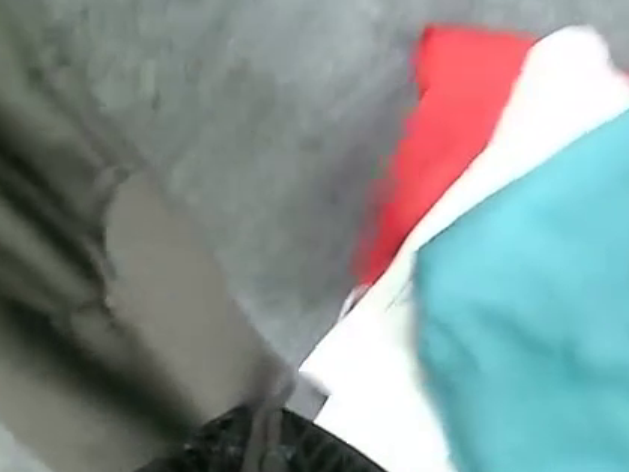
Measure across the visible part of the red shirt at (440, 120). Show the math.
Physical size ≈ 9.0 cm
Edge pixels: (363, 282), (484, 29)
Size in the image = √((484 - 363)² + (282 - 29)²) = 280 px
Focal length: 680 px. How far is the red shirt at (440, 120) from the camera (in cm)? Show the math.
Distance = focal length × physical size / size in the image = 680 × 9.0 / 280 = 21.9 cm
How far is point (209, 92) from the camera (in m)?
0.228
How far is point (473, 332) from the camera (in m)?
0.216
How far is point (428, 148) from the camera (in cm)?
21.8
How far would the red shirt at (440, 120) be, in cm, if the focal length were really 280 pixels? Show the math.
Distance = focal length × physical size / size in the image = 280 × 9.0 / 280 = 9.0 cm
